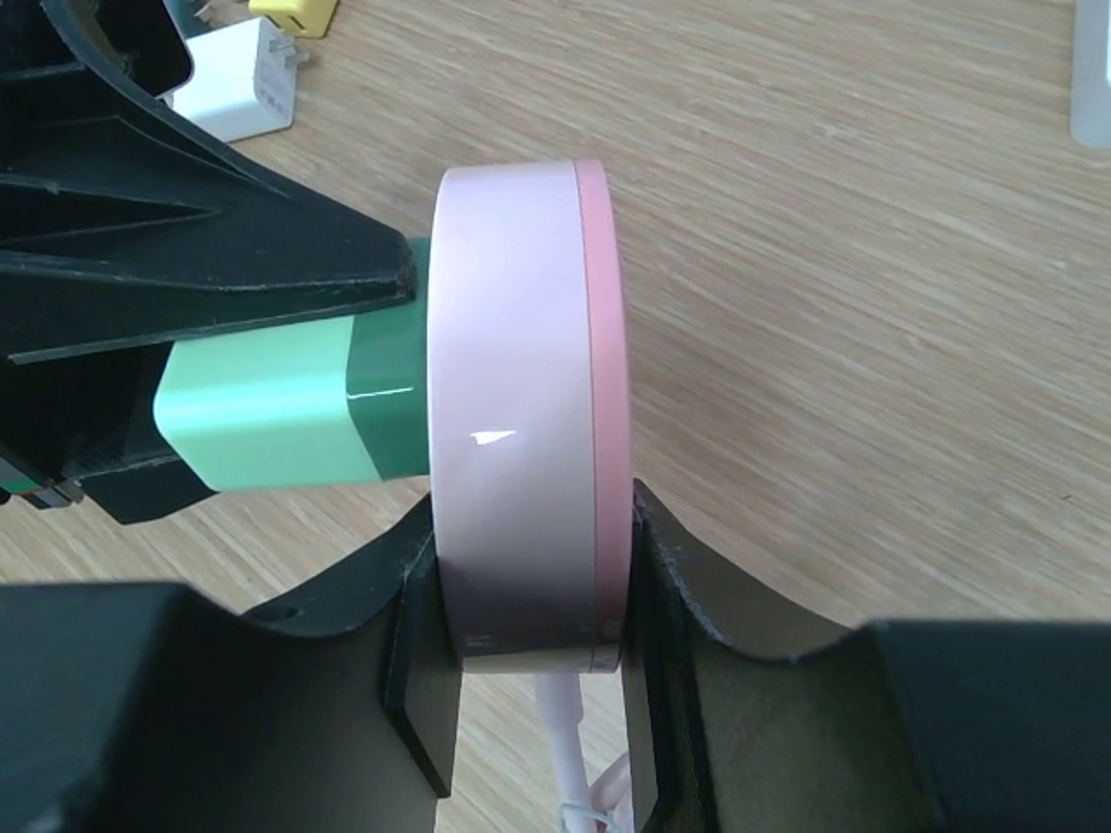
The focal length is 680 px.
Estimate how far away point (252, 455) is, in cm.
11.2
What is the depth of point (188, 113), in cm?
36.8
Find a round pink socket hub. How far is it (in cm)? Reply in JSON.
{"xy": [530, 441], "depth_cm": 9.2}
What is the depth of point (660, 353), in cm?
28.8
